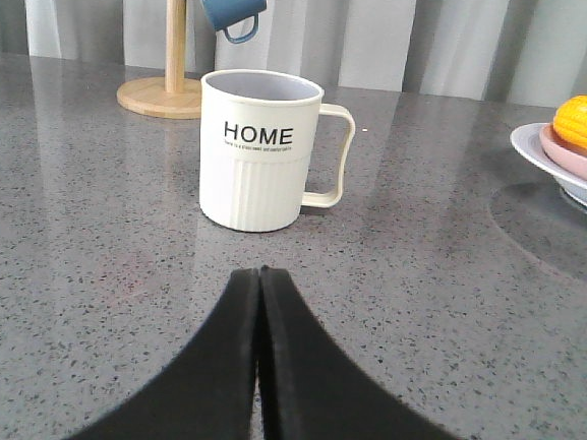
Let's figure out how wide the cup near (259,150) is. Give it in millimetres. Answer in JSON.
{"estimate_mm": 103}

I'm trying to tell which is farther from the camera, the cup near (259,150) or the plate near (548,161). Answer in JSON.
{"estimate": "plate"}

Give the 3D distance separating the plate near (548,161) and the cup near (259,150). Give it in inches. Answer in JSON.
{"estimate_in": 11.1}

